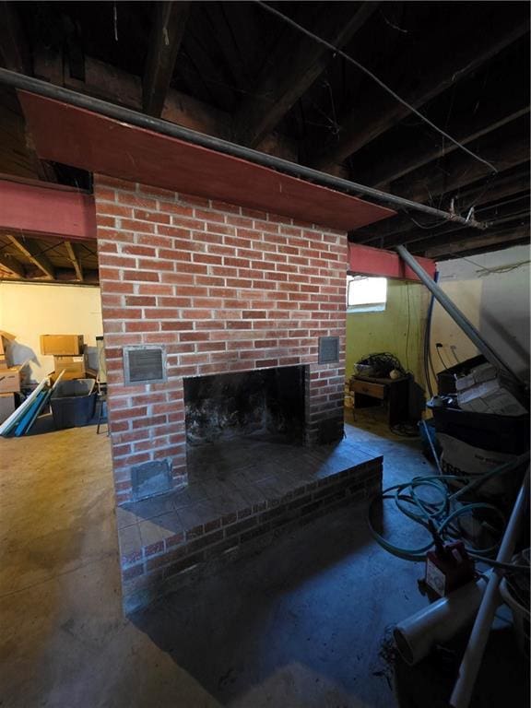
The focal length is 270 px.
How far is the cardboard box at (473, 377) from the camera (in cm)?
245.5
